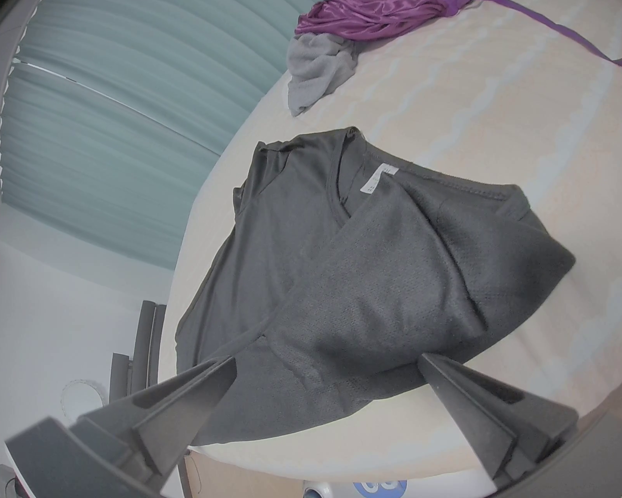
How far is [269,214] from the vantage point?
0.27 m

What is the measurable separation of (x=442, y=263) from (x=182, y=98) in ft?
5.96

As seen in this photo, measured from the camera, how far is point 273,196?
0.28 m

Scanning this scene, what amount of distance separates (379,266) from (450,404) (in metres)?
0.09

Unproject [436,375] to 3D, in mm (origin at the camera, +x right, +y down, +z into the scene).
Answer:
(51, 51, 64)

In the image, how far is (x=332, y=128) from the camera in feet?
0.82

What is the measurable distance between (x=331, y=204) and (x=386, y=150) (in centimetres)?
7.2

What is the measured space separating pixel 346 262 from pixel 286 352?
84 mm

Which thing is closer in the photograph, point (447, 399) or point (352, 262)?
point (447, 399)

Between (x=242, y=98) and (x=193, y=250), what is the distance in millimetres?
1266

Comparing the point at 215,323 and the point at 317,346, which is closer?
the point at 317,346

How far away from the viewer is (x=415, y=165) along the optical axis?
13.6 centimetres

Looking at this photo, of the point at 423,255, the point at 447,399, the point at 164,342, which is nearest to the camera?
the point at 447,399

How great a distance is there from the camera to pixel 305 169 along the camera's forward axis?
0.785 ft

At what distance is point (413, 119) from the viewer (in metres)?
0.15

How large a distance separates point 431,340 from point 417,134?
162mm

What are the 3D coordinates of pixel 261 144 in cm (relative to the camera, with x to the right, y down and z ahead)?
(-10.0, -20.7, 37.0)

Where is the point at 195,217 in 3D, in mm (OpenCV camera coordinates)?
(-557, -157, 897)

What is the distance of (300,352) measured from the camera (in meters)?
0.14

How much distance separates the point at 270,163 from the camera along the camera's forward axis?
0.33 meters

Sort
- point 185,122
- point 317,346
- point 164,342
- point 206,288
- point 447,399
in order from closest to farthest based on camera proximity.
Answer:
1. point 447,399
2. point 317,346
3. point 206,288
4. point 164,342
5. point 185,122

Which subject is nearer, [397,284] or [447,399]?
[447,399]

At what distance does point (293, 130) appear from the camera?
1.126 feet
